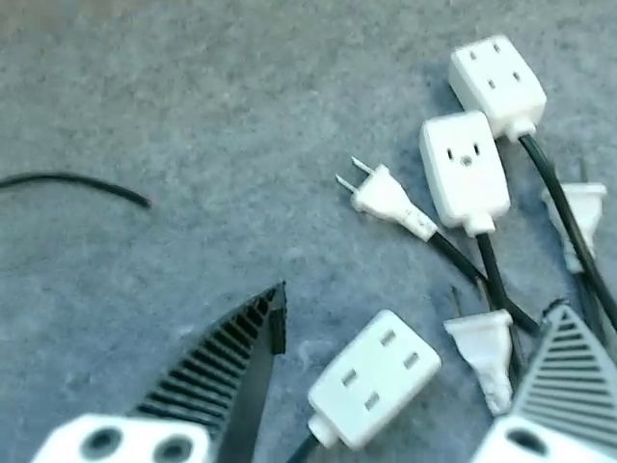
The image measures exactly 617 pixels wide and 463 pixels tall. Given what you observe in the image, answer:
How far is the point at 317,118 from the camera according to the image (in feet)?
0.763

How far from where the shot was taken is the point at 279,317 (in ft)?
0.398

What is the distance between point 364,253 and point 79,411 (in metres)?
0.146

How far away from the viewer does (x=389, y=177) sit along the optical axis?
0.204m

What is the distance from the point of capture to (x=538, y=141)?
0.214 m

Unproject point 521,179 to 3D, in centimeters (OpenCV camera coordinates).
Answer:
(10.1, -2.5, 20.7)

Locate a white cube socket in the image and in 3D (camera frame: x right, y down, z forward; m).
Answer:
(375, 387), at (0.025, 0.058, 0.164)

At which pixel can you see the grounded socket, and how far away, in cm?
(464, 168), 19.4 cm

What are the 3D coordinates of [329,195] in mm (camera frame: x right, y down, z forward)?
(10, -19, 215)

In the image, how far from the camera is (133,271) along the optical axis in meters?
0.216

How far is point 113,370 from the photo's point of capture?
0.654ft

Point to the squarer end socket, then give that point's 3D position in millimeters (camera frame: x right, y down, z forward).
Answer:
[497, 85], at (89, -69, 205)

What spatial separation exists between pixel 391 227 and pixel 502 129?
7.0cm

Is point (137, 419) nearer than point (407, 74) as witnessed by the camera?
Yes

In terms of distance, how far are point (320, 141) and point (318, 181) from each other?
0.024 metres

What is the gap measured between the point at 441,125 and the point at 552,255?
0.076m

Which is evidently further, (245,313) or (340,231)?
(340,231)

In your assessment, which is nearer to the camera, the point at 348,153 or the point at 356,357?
the point at 356,357

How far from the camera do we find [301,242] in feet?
0.684

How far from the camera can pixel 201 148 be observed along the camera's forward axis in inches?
9.33
